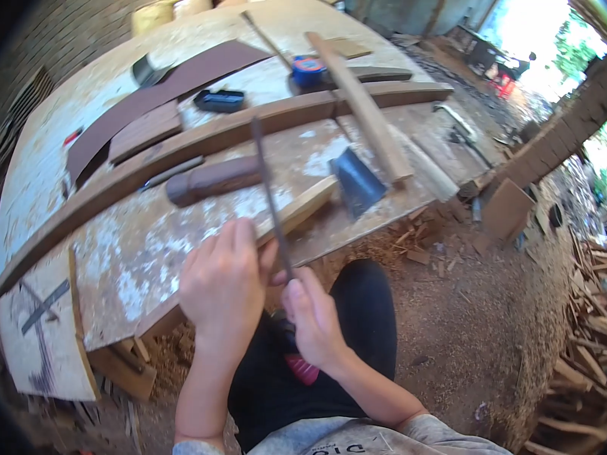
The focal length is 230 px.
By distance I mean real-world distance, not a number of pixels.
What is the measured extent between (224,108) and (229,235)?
32.0 centimetres

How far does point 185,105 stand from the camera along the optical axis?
15.44 inches

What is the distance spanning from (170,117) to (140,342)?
3.340 feet

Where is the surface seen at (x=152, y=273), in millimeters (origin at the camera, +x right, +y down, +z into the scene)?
(-221, 66, 285)

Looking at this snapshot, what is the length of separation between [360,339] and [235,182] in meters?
0.392

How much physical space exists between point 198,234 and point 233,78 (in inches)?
14.76

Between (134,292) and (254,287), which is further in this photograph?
(134,292)

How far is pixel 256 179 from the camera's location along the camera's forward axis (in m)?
0.348

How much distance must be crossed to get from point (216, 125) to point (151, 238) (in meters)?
0.204

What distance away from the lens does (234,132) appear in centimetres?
35.3

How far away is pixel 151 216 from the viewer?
1.034 feet

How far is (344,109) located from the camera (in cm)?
41.0

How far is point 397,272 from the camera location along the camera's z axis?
1.088 metres

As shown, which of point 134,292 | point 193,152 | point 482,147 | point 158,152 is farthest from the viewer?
point 482,147

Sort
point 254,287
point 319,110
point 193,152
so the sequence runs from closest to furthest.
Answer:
point 254,287 → point 193,152 → point 319,110

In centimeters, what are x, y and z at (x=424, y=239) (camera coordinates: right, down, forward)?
(63.7, 6.1, 112.1)

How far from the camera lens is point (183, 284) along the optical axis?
184 millimetres

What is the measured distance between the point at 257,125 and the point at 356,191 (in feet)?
0.650

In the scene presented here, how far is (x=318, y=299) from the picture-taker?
26.3 centimetres

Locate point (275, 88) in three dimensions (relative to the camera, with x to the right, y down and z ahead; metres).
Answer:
(-0.066, -0.303, 0.446)

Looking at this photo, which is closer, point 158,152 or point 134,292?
point 134,292

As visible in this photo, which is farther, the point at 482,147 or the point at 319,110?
the point at 482,147

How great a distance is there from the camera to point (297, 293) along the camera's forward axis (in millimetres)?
248
